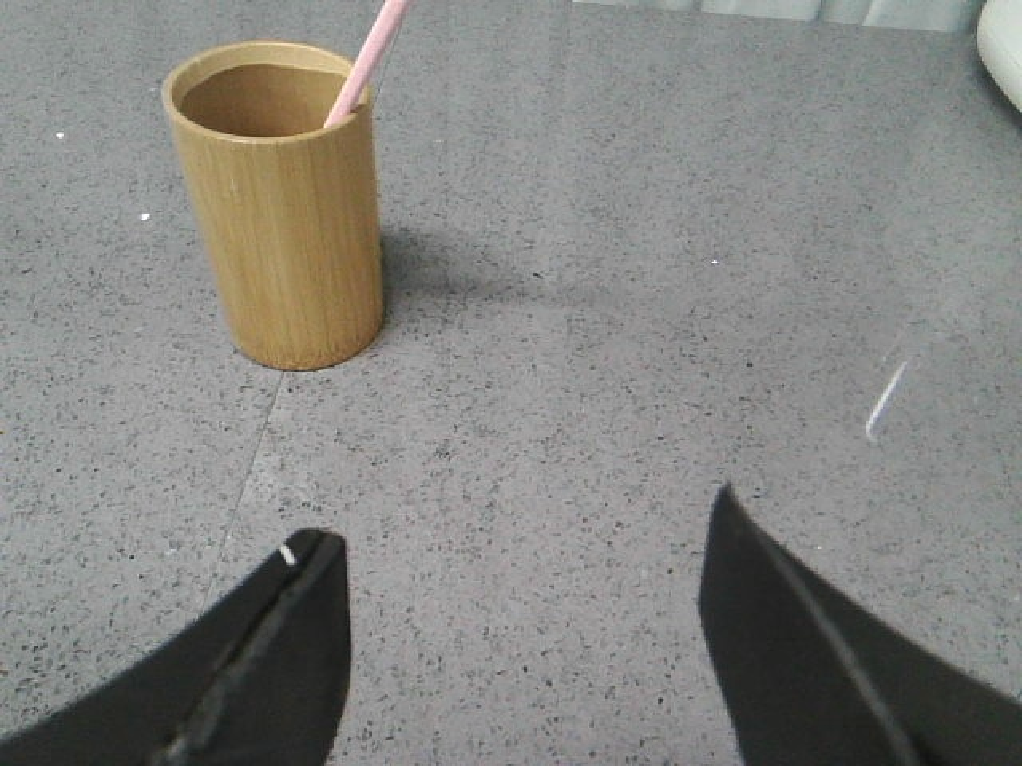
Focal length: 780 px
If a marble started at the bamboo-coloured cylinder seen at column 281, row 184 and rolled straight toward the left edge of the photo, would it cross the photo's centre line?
no
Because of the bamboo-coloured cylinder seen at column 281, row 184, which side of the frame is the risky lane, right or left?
left
